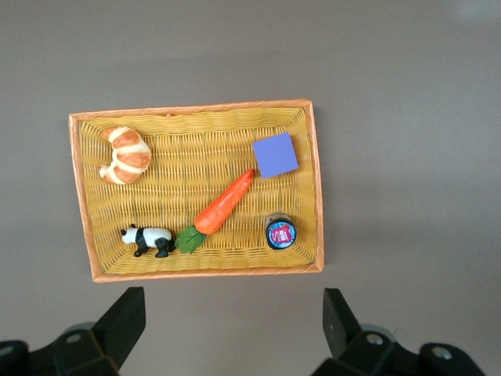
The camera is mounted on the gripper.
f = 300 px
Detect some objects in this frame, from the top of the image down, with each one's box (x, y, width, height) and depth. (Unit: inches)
1. yellow wicker basket: [69, 99, 255, 183], 21.5 in
2. croissant: [99, 126, 52, 58], 19.7 in
3. blue square block: [253, 132, 45, 47], 19.0 in
4. orange carrot: [194, 168, 60, 67], 20.5 in
5. small jar: [265, 212, 32, 38], 18.6 in
6. toy panda: [121, 224, 54, 34], 20.9 in

